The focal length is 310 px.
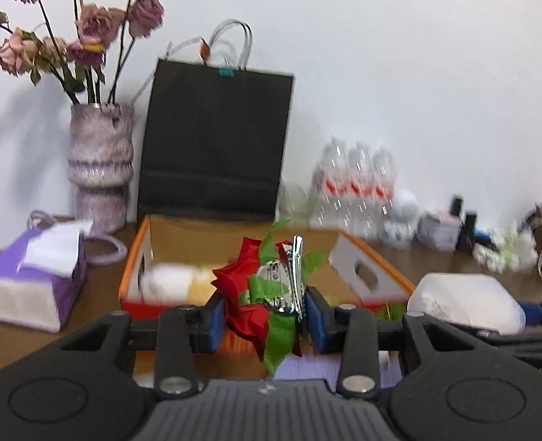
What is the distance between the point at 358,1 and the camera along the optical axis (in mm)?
581

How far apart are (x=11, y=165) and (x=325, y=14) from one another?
0.804 meters

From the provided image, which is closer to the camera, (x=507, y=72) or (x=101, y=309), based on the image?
(x=101, y=309)

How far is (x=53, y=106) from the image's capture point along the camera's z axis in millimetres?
530

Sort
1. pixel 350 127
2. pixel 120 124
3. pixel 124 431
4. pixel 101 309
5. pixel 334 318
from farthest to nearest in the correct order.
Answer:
1. pixel 350 127
2. pixel 120 124
3. pixel 101 309
4. pixel 334 318
5. pixel 124 431

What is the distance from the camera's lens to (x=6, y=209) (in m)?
0.564

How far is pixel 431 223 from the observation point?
0.754m

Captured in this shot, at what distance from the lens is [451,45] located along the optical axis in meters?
0.655

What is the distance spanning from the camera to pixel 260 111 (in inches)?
20.71

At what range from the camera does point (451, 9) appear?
2.035ft

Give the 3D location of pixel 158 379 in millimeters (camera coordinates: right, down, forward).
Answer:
(-25, 36, 61)

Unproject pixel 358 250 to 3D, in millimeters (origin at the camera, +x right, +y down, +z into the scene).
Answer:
(139, 48, 482)

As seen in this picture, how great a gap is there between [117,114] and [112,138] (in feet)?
0.142

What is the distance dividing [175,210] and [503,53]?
42.03 inches

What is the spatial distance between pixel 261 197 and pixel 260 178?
0.112 feet

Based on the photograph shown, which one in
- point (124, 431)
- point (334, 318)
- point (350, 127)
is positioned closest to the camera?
point (124, 431)

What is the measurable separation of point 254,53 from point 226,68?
119 mm

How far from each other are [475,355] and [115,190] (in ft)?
1.928

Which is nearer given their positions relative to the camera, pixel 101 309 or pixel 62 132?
pixel 101 309

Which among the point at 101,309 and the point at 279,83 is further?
the point at 279,83

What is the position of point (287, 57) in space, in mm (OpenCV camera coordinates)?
(36, -346, 601)

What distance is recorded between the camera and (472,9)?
0.628 metres

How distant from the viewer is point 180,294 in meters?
0.330
